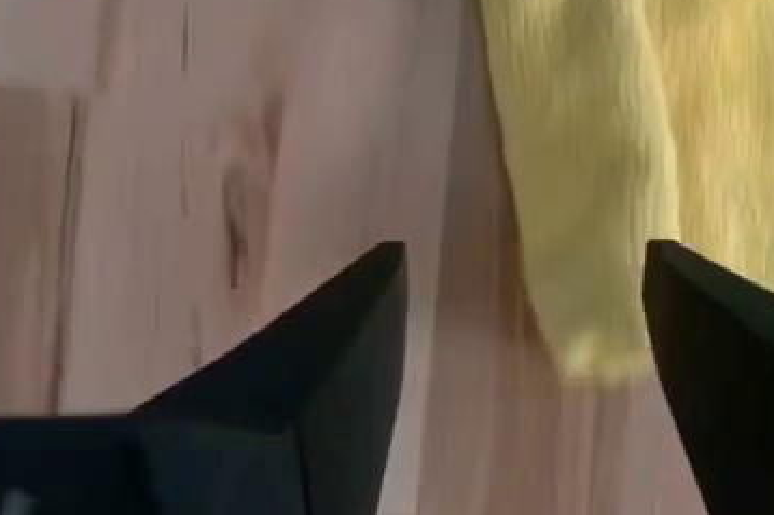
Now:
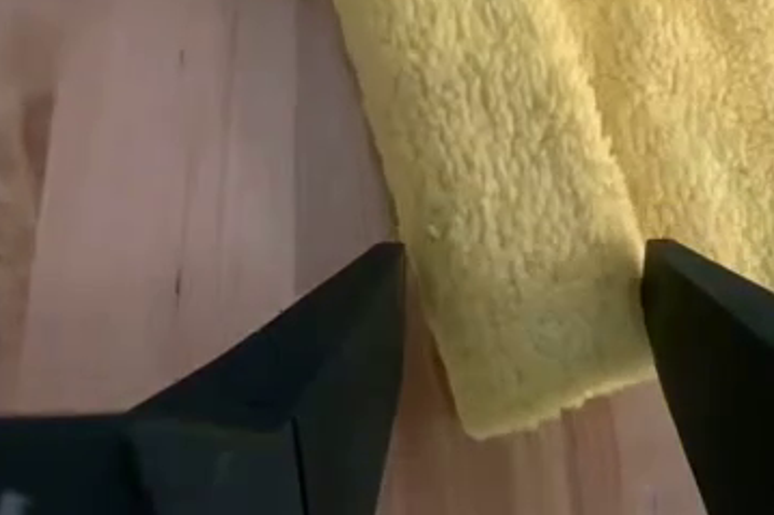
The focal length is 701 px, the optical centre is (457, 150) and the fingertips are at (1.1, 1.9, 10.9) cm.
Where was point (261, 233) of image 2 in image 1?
[420, 216]
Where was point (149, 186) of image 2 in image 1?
[348, 175]
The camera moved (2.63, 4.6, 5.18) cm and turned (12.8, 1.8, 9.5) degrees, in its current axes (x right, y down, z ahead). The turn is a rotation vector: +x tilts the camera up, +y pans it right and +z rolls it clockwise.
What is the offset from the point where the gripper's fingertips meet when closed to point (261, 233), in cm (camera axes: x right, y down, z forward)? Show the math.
Same point in image 1: (420, 216)
Lens distortion: small
Corrected for the turn = (420, 216) rotated by (-12.8, -1.8, -9.5) degrees = (421, 387)
Shift in x = 421 − 261 = 160 px
Pixels from centre = 421 − 457 = -36 px
Depth = (focal length × move right − pixels from centre × move ahead) / shift = (701 × 2.63 − (-36) × 5.18) / 160 = (1843.63 − (-186.48)) / 160 = 2030.11 / 160 = 12.7 cm
Right of the camera = (x − centre x) × depth / focal length = (261 − 457) × 12.7 / 701 = -3.6 cm
Down from the camera = (y − centre y) × depth / focal length = (233 − 150) × 12.7 / 701 = 1.5 cm
From the fingertips = (right, down, depth) − fingertips = (-3.6, 1.5, 12.7) − (1.1, 1.9, 10.9) = (-4.7, -0.4, 1.8) cm
If I closed now, would that point be between the fingertips? no
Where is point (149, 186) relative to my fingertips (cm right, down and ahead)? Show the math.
Same point in image 1: (348, 175)
Lens distortion: small
Corrected for the turn = (348, 175) rotated by (-12.8, -1.8, -9.5) degrees = (340, 356)
Shift in x = 340 − 149 = 191 px
Pixels from centre = 340 − 457 = -117 px
Depth = (focal length × move right − pixels from centre × move ahead) / shift = (701 × 2.63 − (-117) × 5.18) / 191 = (1843.63 − (-606.06)) / 191 = 2449.69 / 191 = 12.8 cm
Right of the camera = (x − centre x) × depth / focal length = (149 − 457) × 12.8 / 701 = -5.6 cm
Down from the camera = (y − centre y) × depth / focal length = (186 − 150) × 12.8 / 701 = 0.7 cm
From the fingertips = (right, down, depth) − fingertips = (-5.6, 0.7, 12.8) − (1.1, 1.9, 10.9) = (-6.7, -1.2, 1.9) cm
If I closed now, would that point be between the fingertips? no
